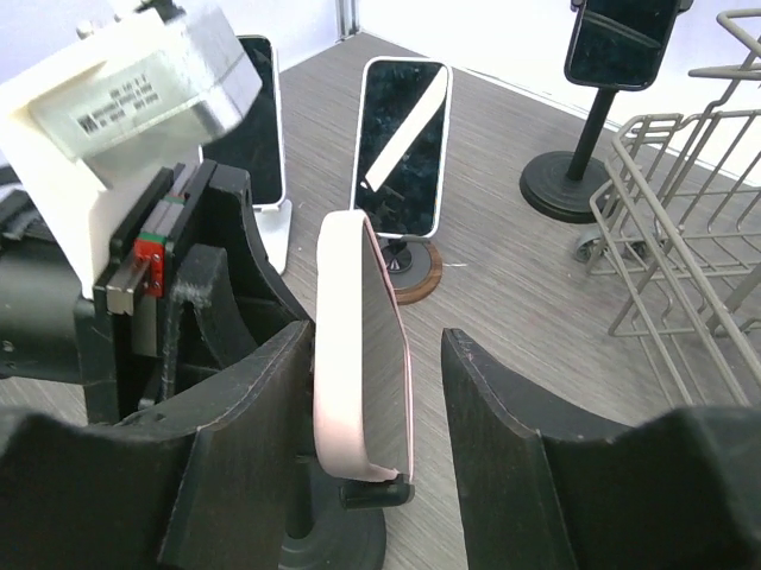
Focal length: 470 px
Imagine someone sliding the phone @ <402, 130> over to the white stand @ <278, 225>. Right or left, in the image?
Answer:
Left
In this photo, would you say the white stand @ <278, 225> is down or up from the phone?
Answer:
Down
